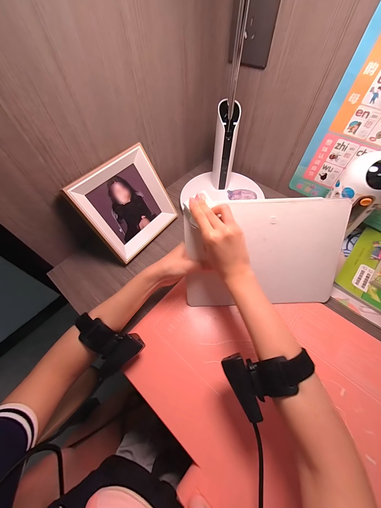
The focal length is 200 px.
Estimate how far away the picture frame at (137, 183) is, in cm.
41.6
